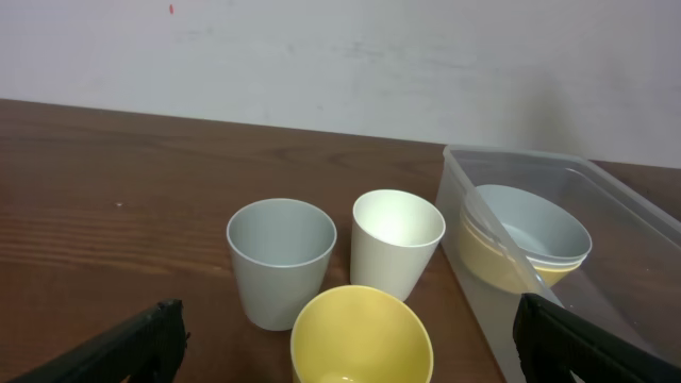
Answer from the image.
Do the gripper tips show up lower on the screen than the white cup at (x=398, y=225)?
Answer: Yes.
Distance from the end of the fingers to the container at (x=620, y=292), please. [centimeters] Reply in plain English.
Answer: Straight-line range from the fingertips to the container at (x=620, y=292): 38.0 centimeters.
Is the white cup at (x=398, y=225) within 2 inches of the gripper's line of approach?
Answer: no
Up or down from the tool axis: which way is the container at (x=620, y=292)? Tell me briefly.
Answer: You'd move down.
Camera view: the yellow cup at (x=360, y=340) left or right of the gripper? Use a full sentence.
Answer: The yellow cup at (x=360, y=340) is positioned to the gripper's right.
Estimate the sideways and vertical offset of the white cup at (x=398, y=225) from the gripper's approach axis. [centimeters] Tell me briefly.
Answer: You'd move 5.1 centimeters right and 9.7 centimeters down.
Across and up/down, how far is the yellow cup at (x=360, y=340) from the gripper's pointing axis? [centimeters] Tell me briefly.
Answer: Move 1.2 centimeters right and 11.5 centimeters down.
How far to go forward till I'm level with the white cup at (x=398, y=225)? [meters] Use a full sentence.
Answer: Along the tool axis, the white cup at (x=398, y=225) sits beyond the tool tip by 0.205 meters.
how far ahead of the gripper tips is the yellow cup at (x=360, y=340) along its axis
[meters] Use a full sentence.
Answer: Along where the gripper points, the separation between its tips and the yellow cup at (x=360, y=340) is 0.089 meters.
